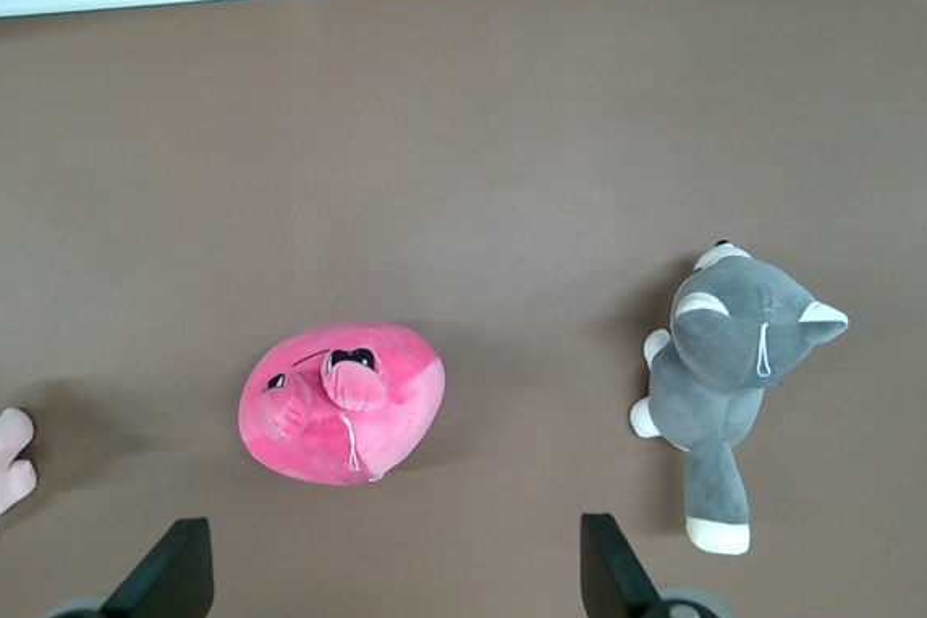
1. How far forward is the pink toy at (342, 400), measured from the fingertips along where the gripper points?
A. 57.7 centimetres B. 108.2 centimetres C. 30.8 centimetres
C. 30.8 centimetres
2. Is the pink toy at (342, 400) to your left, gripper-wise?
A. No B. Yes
B. Yes
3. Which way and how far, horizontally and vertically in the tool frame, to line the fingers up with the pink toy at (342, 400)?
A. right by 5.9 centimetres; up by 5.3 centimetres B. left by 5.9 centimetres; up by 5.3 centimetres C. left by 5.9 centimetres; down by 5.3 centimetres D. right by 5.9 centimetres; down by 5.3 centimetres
C. left by 5.9 centimetres; down by 5.3 centimetres
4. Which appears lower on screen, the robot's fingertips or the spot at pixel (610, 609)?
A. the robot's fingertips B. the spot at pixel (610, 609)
B. the spot at pixel (610, 609)
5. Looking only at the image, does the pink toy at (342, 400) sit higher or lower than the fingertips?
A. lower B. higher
B. higher
